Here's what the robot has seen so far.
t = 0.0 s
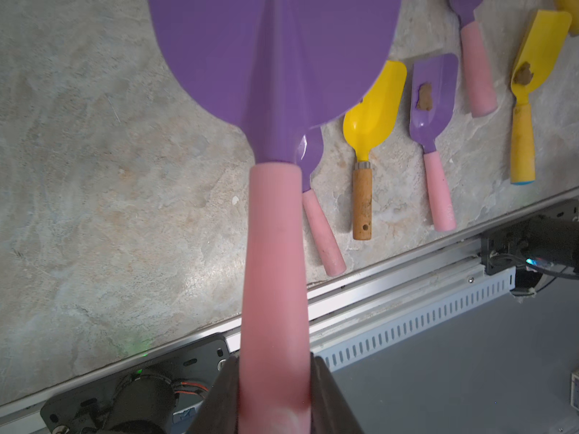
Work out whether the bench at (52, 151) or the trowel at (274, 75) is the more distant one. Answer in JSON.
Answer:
{"result": "bench"}
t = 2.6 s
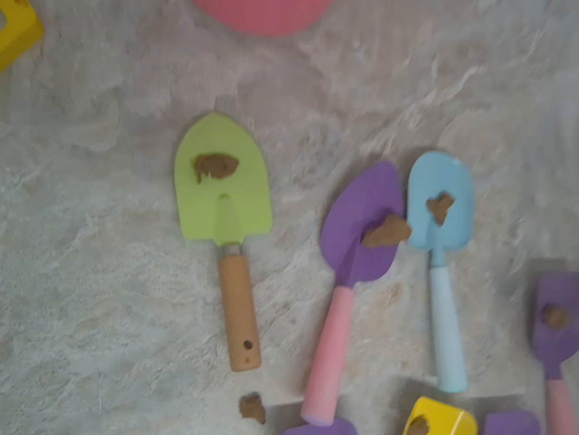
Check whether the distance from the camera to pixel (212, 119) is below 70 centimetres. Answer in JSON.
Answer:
{"result": true}
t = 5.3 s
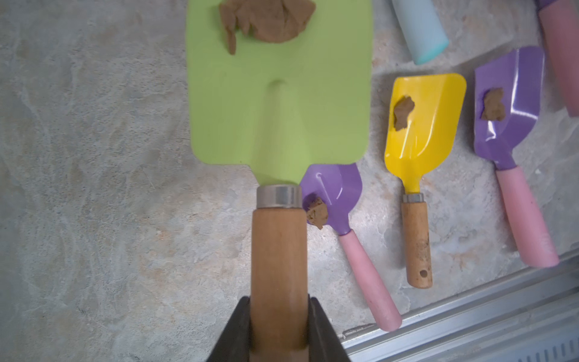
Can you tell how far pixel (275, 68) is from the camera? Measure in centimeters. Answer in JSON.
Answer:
{"result_cm": 8.6}
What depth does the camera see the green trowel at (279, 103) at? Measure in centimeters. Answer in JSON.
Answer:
{"result_cm": 8.4}
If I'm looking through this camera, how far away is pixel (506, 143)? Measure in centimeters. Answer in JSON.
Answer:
{"result_cm": 20.3}
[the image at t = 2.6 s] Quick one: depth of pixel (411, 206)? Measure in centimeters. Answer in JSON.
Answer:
{"result_cm": 33.8}
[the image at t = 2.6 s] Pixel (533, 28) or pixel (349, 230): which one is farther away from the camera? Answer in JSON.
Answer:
{"result": "pixel (533, 28)"}
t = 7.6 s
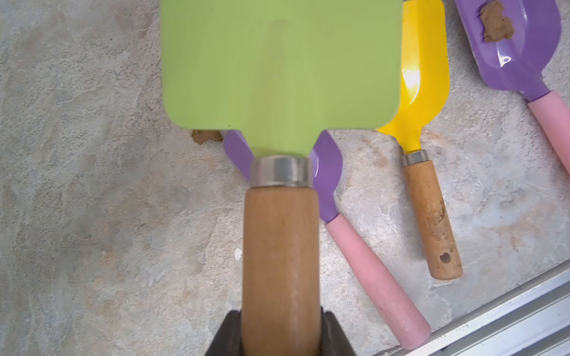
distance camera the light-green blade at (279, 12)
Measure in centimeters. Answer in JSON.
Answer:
{"result_cm": 8.4}
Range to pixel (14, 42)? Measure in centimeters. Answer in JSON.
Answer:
{"result_cm": 22.2}
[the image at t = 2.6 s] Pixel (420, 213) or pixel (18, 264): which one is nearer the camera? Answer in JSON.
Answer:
{"result": "pixel (18, 264)"}
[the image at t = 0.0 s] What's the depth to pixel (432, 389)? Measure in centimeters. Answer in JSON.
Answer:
{"result_cm": 42.2}
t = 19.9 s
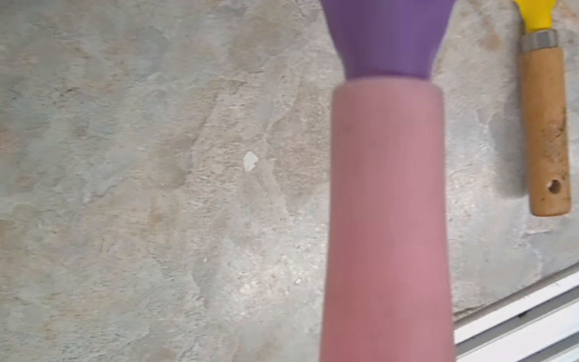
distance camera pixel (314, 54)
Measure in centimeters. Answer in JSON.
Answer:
{"result_cm": 25.0}
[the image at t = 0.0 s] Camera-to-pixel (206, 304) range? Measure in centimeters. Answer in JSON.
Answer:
{"result_cm": 27.6}
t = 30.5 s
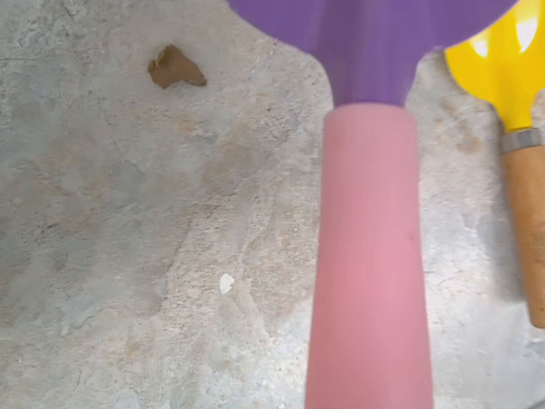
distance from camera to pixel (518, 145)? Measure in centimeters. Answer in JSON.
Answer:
{"result_cm": 19.3}
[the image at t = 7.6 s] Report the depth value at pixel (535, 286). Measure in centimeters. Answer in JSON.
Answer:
{"result_cm": 23.1}
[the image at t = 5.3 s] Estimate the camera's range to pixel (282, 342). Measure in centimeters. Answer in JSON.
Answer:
{"result_cm": 6.4}
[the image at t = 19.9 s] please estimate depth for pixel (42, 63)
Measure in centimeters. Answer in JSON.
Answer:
{"result_cm": 25.1}
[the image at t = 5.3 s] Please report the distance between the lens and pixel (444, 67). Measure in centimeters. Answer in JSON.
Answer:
{"result_cm": 19.9}
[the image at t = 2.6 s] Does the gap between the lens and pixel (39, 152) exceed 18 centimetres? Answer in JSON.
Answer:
{"result": true}
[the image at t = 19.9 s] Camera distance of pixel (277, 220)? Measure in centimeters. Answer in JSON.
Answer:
{"result_cm": 26.8}
